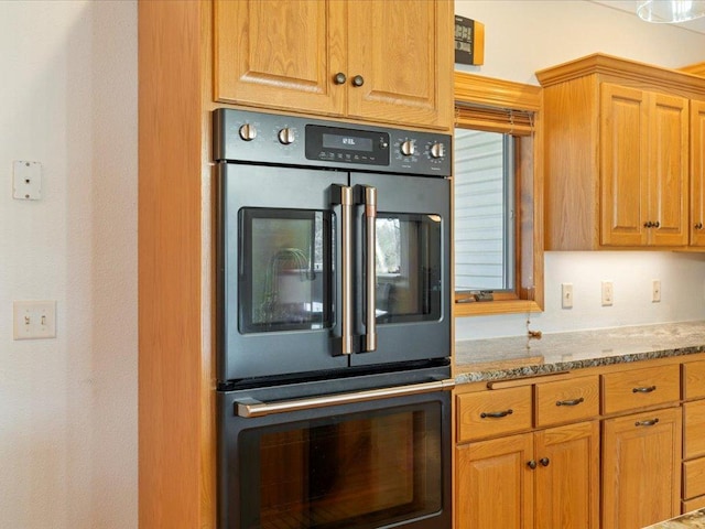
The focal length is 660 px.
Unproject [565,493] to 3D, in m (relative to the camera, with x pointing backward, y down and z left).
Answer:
(-2.38, 0.82, -0.77)

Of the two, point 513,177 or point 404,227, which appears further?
point 513,177

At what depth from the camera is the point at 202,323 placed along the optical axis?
158 centimetres

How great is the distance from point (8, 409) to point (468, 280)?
1.94 metres

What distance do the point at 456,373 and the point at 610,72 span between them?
1655mm

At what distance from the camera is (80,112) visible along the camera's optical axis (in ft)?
6.63

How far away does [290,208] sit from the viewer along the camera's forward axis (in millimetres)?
1666

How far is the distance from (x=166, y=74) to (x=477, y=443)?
1.48 m

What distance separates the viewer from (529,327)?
3068mm

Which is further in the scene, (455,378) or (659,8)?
(455,378)

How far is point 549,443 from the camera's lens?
233cm

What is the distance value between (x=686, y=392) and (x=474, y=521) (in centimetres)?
120

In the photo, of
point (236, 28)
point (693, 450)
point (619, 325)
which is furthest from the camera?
point (619, 325)

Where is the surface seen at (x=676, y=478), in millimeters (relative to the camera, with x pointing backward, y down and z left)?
(-2736, 888, -1344)

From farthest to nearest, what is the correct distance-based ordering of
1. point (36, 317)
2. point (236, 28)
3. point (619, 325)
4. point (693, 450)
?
point (619, 325) → point (693, 450) → point (36, 317) → point (236, 28)

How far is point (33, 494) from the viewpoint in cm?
195

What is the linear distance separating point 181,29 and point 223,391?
92cm

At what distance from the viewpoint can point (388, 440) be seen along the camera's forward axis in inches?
73.3

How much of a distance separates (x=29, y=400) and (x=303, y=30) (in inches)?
51.8

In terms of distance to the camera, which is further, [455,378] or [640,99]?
[640,99]

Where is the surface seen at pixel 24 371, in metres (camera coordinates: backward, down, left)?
(-1.92, 0.31, 0.95)

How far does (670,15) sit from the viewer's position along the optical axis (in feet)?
5.68

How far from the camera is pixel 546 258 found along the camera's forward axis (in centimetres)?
315
